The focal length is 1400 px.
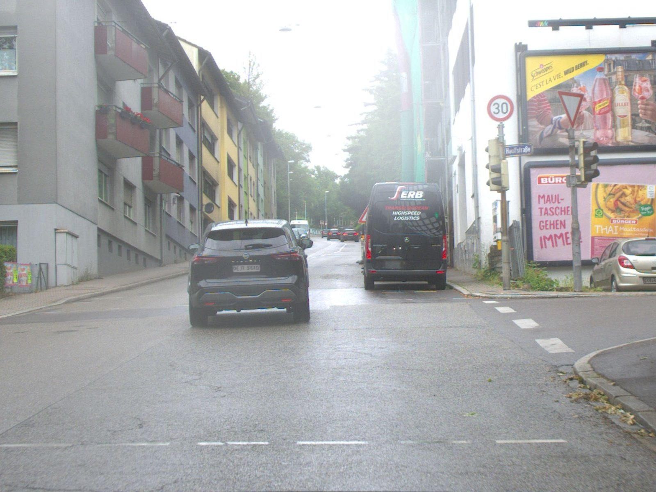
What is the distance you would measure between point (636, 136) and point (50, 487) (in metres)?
31.6

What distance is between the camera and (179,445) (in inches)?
394

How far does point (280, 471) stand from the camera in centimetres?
892

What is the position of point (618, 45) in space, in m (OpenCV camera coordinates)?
(7.95, -5.44, 38.41)

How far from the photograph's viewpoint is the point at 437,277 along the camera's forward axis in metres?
33.9

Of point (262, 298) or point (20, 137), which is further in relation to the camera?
point (20, 137)

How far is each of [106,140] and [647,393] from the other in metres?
35.5

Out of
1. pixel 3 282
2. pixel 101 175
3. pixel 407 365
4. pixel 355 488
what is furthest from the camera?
pixel 101 175

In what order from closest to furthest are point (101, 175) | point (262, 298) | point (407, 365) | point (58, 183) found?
1. point (407, 365)
2. point (262, 298)
3. point (58, 183)
4. point (101, 175)

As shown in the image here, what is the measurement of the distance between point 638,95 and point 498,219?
16.6ft

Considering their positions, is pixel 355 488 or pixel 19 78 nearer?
pixel 355 488

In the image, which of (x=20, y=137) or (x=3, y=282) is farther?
(x=20, y=137)

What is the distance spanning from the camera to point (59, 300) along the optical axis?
1297 inches

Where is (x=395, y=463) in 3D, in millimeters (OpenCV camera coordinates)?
(440, 1410, 9185)

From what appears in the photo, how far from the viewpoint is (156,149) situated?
161ft

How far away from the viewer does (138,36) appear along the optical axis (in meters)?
47.3

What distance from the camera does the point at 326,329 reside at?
20226mm

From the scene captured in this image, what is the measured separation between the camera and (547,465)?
901 cm

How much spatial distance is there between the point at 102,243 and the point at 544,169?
1462cm

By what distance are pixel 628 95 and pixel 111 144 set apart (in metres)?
17.6

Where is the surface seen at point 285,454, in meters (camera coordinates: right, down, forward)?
(-0.29, 1.40, 9.52)

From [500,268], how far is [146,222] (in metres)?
21.8

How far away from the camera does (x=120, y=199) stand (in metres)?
49.3
